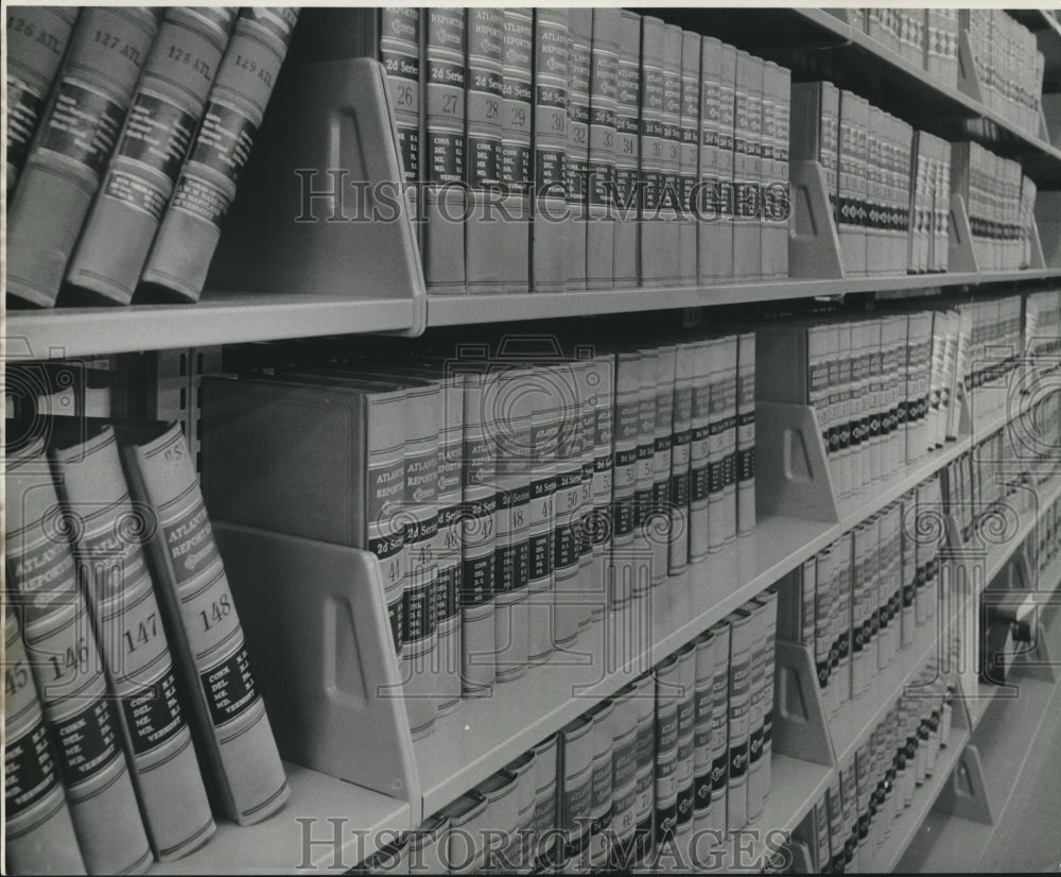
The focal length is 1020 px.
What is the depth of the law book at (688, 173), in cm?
123.4
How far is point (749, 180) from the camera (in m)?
1.375
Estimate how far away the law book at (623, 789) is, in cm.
117.2
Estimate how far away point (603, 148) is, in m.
1.069
